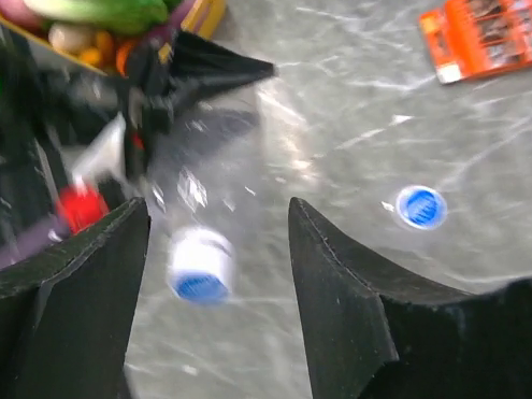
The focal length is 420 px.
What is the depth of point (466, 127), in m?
0.495
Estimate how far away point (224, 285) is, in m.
0.204
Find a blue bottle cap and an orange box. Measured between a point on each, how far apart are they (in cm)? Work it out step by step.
Blue bottle cap: at (420, 205), depth: about 28.7 cm
Orange box: at (508, 28), depth: about 48.6 cm
Difference in the image plane: about 26.6 cm
Depth difference = 48.6 - 28.7 = 19.9 cm
Total distance = sqrt(difference in the image plane^2 + depth difference^2) = sqrt(26.6^2 + 19.9^2) = 33.2 cm
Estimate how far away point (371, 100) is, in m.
0.519
